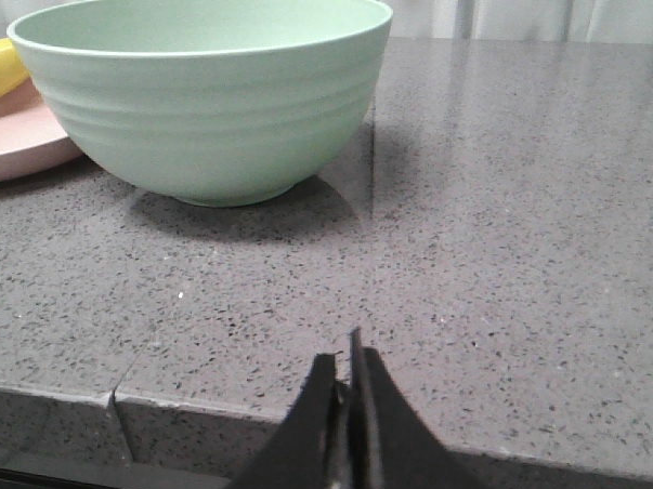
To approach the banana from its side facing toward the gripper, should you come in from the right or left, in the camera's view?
right
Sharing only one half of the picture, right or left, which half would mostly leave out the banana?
right
